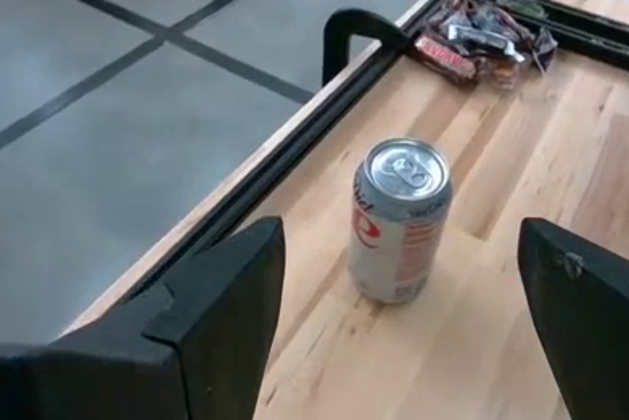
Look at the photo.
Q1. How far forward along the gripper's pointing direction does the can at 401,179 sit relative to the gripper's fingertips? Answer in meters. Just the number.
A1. 0.207

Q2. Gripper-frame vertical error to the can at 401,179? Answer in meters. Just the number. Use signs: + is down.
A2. 0.071

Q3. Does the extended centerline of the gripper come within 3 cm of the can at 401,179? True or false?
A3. false

